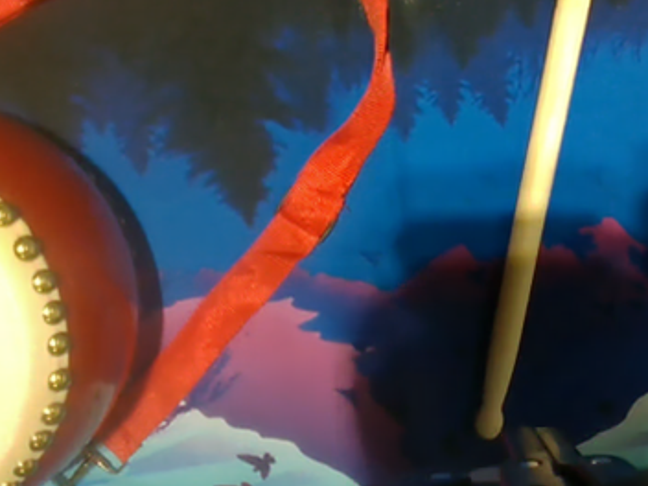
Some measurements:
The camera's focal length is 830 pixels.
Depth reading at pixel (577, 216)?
Approx. 0.408 meters.
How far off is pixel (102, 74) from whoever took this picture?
Approx. 0.411 meters.
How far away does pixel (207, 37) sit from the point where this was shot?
Approx. 0.404 meters.
